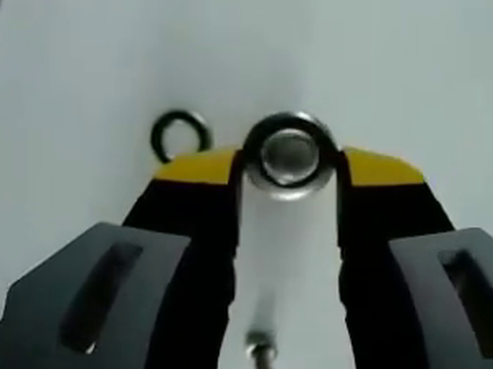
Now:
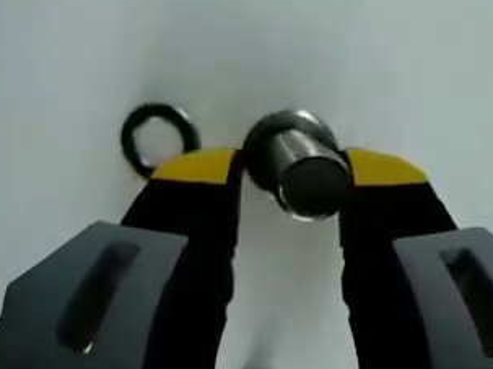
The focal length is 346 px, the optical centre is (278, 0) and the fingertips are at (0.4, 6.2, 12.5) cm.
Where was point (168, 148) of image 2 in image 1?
[187, 144]
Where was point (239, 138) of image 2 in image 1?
[241, 139]
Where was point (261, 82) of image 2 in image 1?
[265, 90]
